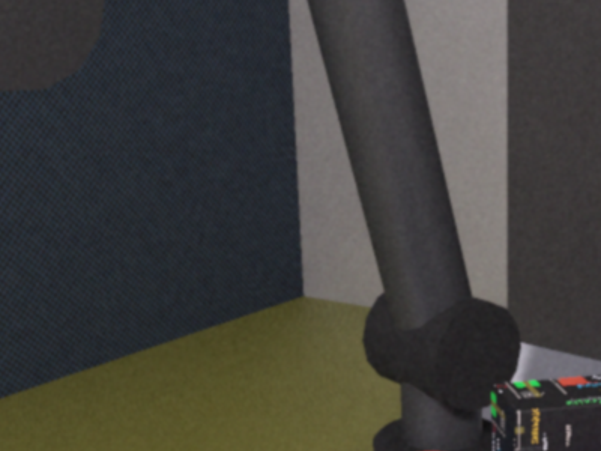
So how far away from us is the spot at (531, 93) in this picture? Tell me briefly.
I'd say 80.4 cm.

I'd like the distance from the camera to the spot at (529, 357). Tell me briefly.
The depth is 104.2 cm.

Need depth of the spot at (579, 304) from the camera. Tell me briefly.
I'd estimate 79.7 cm.

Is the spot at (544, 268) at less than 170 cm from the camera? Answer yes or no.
yes

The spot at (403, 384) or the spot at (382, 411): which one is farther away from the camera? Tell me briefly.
The spot at (382, 411) is farther.

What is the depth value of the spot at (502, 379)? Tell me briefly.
Around 72.4 cm.

